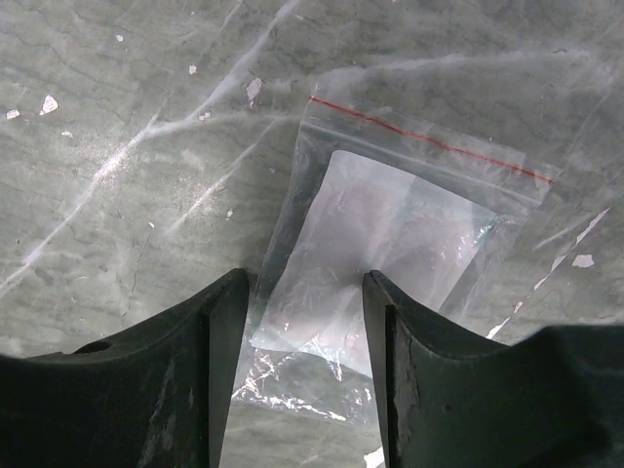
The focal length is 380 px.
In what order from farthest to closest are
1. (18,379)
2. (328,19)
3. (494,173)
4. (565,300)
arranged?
1. (565,300)
2. (494,173)
3. (328,19)
4. (18,379)

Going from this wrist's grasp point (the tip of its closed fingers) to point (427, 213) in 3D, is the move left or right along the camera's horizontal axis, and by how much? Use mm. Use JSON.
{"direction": "right", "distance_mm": 44}

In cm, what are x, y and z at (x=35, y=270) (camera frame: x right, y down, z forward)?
(-11.1, 1.5, 14.9)

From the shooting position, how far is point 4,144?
0.13m

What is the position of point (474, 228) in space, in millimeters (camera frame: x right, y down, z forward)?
(60, -1, 147)

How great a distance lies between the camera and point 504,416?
4.7 centimetres

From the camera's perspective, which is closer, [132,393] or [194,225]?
[132,393]

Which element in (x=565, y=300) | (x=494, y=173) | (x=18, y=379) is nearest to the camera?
(x=18, y=379)

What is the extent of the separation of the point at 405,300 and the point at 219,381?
0.180 ft

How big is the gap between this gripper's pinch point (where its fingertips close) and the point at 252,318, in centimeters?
3.4

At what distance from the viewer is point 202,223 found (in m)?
0.14

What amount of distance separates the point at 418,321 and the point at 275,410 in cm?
12.2

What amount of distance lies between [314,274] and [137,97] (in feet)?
0.29

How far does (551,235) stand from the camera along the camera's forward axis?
0.491 ft

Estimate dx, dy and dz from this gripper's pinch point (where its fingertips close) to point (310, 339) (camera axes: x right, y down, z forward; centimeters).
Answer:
(-0.1, 3.0, 1.6)

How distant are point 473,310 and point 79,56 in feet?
0.57

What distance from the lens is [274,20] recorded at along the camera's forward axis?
116mm

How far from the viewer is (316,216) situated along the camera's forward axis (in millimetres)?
143

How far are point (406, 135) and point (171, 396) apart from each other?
10.6 cm

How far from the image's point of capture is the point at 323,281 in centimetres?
15.4

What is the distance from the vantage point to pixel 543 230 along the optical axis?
0.15m

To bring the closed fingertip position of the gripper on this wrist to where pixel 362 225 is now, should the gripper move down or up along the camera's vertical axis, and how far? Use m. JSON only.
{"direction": "up", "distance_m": 0.019}

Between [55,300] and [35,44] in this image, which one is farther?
[55,300]

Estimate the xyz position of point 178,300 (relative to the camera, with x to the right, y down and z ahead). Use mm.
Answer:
(-58, 29, 157)

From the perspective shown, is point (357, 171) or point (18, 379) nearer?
point (18, 379)

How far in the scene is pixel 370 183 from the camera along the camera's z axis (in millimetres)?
138

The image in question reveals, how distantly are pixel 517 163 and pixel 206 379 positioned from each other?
0.12 metres
